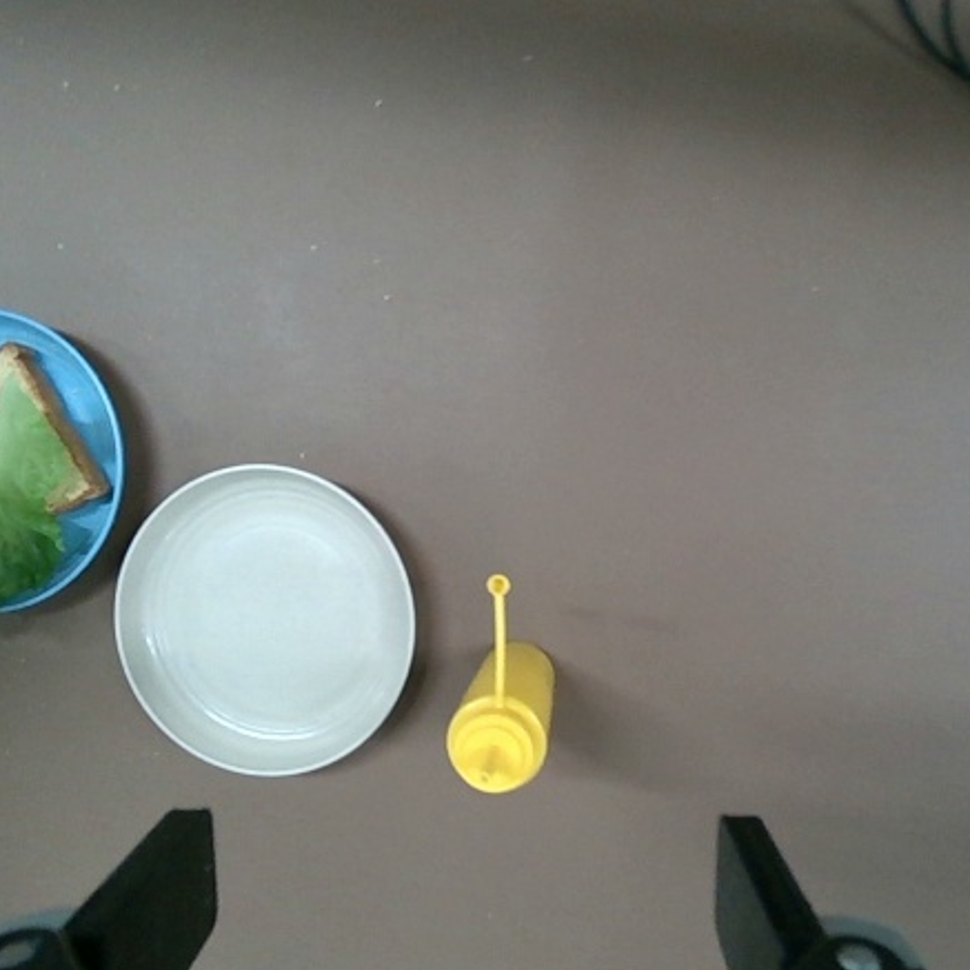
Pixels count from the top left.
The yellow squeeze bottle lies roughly 9.8 inches from the fingertips.
